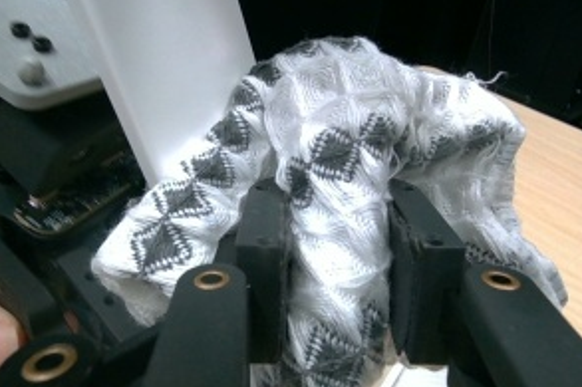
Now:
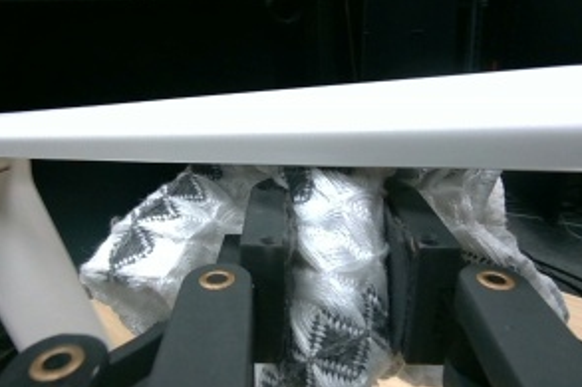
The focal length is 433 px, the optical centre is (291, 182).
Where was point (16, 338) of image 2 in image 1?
[154, 179]
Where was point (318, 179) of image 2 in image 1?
moved
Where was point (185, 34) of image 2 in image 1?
out of view
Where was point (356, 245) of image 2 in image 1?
moved
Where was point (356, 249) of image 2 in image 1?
moved
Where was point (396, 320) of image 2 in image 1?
on the gripper
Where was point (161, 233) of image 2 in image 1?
moved
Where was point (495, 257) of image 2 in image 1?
on the gripper
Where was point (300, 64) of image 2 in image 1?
out of view
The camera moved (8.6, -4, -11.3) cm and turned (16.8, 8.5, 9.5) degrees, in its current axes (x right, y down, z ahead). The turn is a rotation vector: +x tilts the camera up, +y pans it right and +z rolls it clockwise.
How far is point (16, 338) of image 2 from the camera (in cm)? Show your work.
Same point in image 1: (154, 179)
Lens distortion: small
Without the rotation = (154, 179) rotated by (-16.8, -8.5, -9.5) degrees = (83, 345)
Disparity in x = 83 − 16 = 67 px
Pixels from centre = 83 − 291 = -208 px
Depth = (focal length × move right − pixels from centre × move ahead) ÷ disparity = (433 × 8.6 − (-208) × (-11.3)) ÷ 67 = (3723.8 − 2350.4) ÷ 67 = 1373.4 ÷ 67 = 20.5 cm
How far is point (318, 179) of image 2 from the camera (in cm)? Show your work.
Same point in image 1: it moved, so can't triangulate
Depth by eye ≈ 9.1 cm
